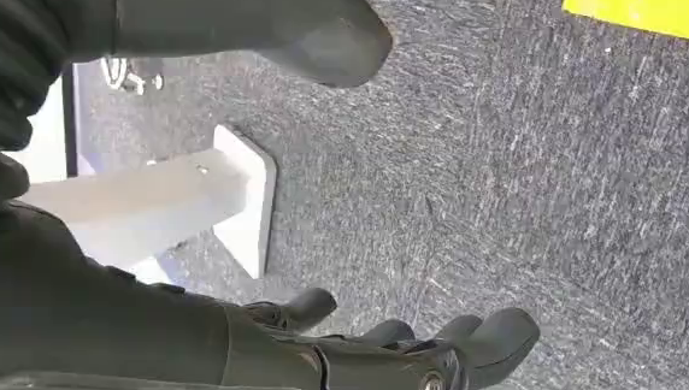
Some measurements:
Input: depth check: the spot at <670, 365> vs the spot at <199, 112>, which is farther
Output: The spot at <199, 112>.
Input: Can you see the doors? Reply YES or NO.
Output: NO.
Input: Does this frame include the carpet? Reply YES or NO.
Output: YES.
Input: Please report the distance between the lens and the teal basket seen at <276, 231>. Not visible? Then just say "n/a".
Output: n/a
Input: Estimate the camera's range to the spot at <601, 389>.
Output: 59cm.
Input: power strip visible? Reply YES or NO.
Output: NO.
